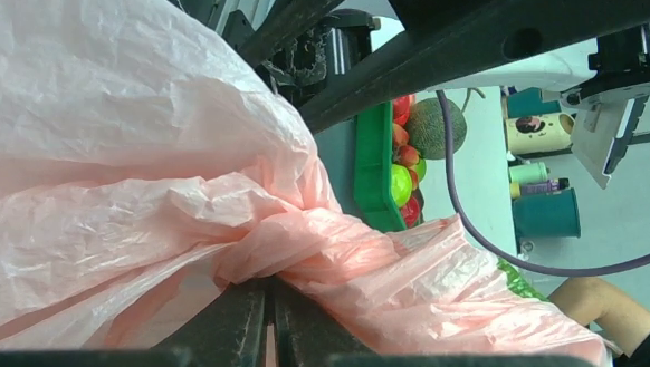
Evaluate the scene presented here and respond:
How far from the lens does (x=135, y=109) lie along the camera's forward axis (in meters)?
0.108

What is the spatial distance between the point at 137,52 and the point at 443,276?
0.088m

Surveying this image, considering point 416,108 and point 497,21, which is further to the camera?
point 416,108

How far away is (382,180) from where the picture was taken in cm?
75.3

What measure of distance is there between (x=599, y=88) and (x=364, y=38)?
212mm

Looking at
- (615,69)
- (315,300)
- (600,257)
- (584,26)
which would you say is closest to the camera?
(315,300)

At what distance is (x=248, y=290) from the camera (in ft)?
0.358

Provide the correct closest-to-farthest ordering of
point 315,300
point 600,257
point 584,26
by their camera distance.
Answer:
1. point 315,300
2. point 584,26
3. point 600,257

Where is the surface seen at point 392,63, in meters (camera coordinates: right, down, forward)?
(0.019, -0.035, 0.146)

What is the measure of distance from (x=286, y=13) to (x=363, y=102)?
3.4cm

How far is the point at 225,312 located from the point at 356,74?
0.092 meters

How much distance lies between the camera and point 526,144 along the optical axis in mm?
3027

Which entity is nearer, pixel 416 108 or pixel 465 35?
pixel 465 35

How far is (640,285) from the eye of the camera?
2280 millimetres

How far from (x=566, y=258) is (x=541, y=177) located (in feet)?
1.494

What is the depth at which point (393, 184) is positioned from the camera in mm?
765

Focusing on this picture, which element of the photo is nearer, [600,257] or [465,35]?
[465,35]

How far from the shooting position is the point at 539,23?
0.131 metres

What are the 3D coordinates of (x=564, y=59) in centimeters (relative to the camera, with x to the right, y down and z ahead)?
(19.7, -10.2, 42.6)

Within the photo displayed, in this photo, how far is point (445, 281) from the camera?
11.3 cm

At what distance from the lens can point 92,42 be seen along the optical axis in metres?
0.110

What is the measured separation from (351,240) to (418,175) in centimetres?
82.8

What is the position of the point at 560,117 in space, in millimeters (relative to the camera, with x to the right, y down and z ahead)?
(1340, -373, 2927)
